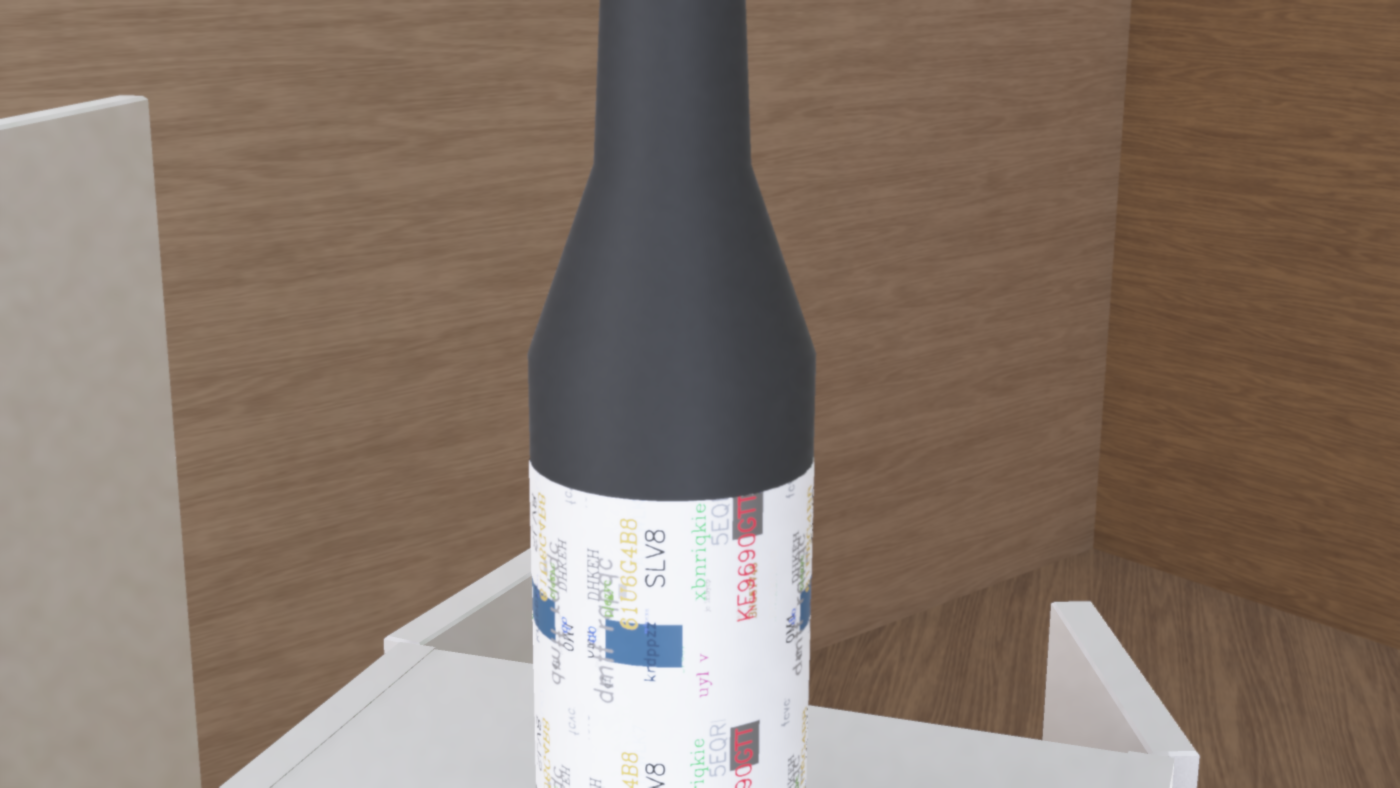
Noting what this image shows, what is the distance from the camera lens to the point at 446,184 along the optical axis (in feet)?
9.610

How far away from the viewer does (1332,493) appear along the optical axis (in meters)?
3.865

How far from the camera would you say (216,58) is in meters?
2.619

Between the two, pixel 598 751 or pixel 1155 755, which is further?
pixel 1155 755

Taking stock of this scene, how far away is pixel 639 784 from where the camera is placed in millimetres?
364

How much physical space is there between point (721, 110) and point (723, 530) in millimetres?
82

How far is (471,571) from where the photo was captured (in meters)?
3.131

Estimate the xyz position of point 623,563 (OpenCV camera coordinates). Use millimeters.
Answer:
(-15, 34, 351)

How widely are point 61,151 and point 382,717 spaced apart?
1463 millimetres

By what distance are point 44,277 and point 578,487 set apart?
5.226 feet

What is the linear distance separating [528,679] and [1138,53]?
12.350ft

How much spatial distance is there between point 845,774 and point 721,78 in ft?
0.714

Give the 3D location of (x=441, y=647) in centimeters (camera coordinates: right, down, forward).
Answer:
(-8.4, 8.2, 57.5)

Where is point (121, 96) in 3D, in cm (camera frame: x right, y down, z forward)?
(-64.3, -33.1, 196.9)

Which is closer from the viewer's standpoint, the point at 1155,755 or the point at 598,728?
the point at 598,728

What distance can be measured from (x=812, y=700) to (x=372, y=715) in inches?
121.96

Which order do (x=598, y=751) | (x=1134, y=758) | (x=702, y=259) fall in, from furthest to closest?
(x=1134, y=758), (x=598, y=751), (x=702, y=259)

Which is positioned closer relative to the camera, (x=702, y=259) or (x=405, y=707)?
(x=702, y=259)

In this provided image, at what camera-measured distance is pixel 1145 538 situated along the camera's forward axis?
4268 mm

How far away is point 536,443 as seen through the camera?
36.3 cm

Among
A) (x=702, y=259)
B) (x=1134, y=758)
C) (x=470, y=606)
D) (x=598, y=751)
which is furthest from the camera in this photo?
(x=470, y=606)

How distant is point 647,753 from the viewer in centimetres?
36.1

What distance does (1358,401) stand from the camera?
378.0 centimetres
